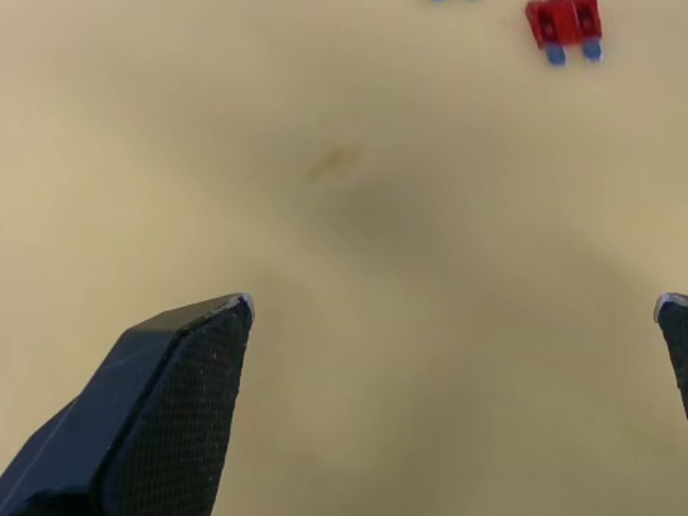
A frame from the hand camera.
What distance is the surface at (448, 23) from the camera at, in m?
approximately 0.163 metres
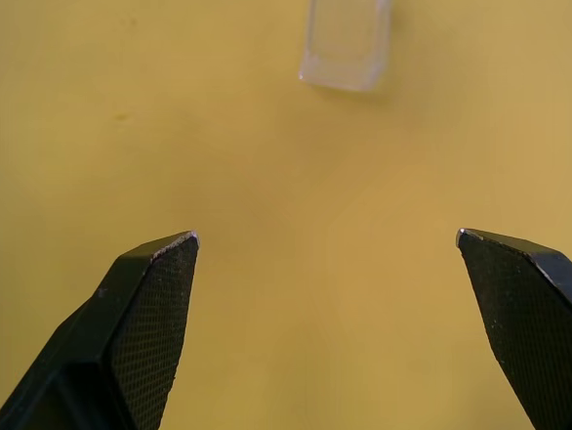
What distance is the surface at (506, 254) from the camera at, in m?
approximately 0.079 metres
